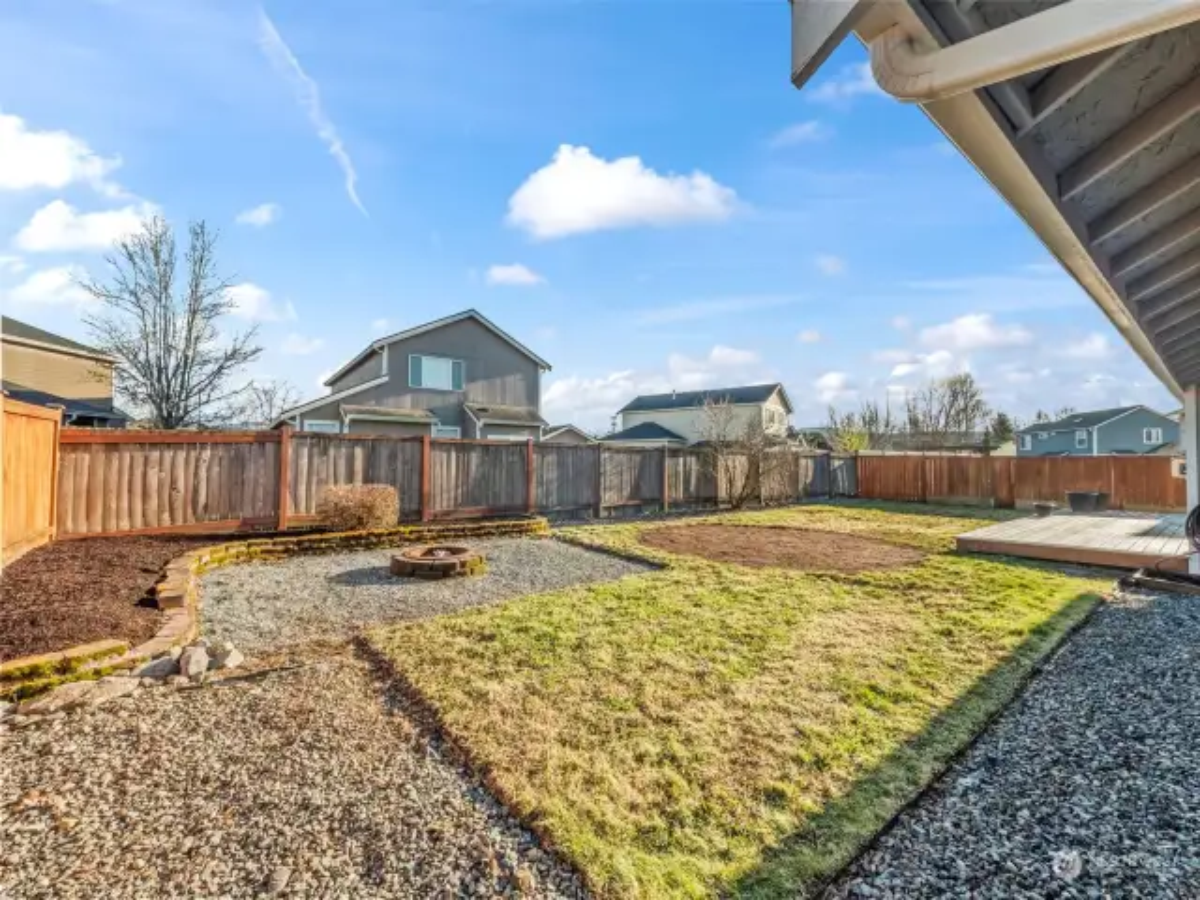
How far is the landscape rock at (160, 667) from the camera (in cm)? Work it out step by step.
Edges: (136, 673), (178, 660)
Actual size ≈ 26.5 cm
Size in the image = √((178 − 136)² + (673 − 660)²) = 44 px
Focal length ≈ 560 px
Depth = focal length × actual size ÷ size in the image = 560 × 26.5 ÷ 44 = 337.3 cm
